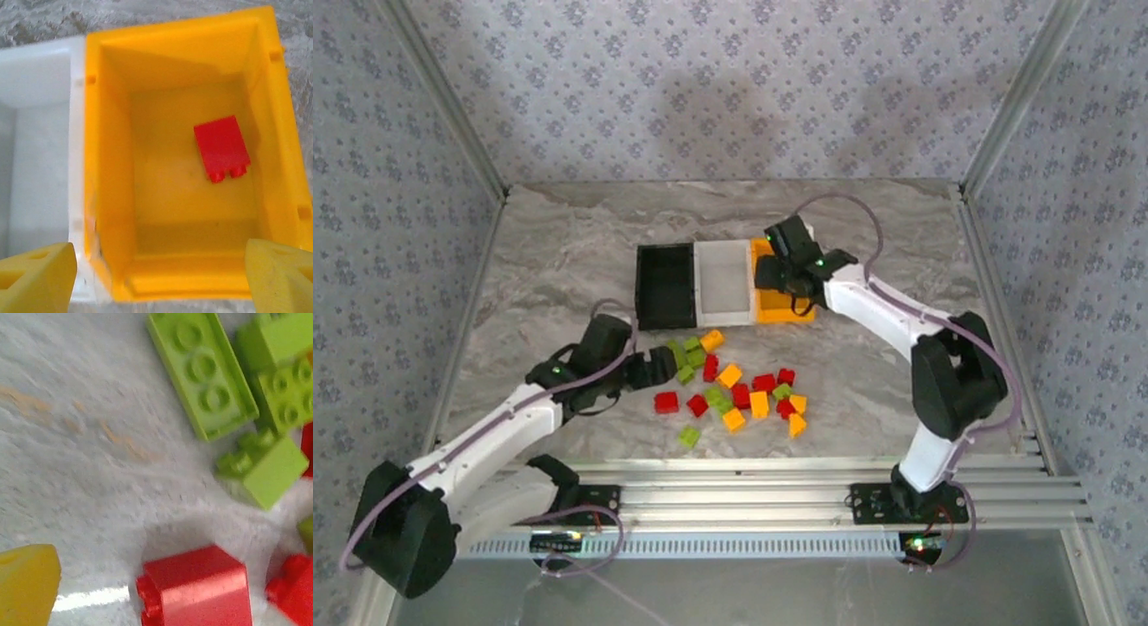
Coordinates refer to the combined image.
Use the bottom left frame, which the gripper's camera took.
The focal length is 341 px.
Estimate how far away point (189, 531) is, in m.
0.168
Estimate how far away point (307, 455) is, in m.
0.187
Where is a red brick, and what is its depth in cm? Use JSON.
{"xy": [193, 591], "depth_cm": 13.5}
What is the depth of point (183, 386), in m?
0.154
